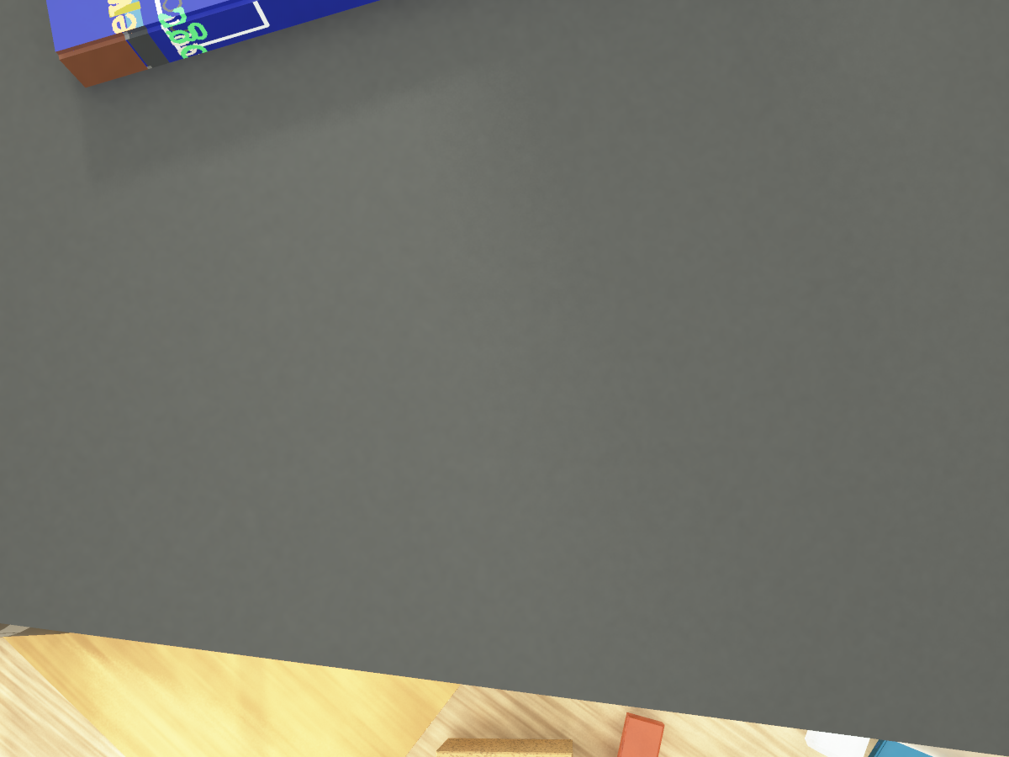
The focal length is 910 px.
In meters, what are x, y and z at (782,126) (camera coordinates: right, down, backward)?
(0.049, -0.045, -0.161)

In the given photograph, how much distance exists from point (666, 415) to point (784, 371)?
21 millimetres

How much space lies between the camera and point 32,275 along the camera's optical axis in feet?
0.538

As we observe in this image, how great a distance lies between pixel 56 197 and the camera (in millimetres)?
168

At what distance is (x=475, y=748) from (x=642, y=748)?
93 millimetres

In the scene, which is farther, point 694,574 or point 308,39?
point 308,39

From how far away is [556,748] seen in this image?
0.482 m

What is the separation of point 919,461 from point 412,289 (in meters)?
0.088

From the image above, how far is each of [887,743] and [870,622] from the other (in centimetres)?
41.9

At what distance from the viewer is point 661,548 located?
144 millimetres

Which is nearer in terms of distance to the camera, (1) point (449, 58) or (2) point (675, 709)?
(2) point (675, 709)

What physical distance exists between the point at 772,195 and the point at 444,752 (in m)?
0.394

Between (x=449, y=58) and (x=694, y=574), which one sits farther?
(x=449, y=58)

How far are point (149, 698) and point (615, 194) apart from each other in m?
0.492

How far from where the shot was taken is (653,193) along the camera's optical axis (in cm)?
15.9

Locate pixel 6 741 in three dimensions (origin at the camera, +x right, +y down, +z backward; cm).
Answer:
(-29.5, 21.5, -53.7)

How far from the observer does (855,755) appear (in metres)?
0.473

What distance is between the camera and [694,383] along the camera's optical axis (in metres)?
0.150

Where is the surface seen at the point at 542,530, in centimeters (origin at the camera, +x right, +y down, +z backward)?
(0.6, 2.4, -14.6)

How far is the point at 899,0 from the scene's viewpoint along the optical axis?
0.165m

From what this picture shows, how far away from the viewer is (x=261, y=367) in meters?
0.157
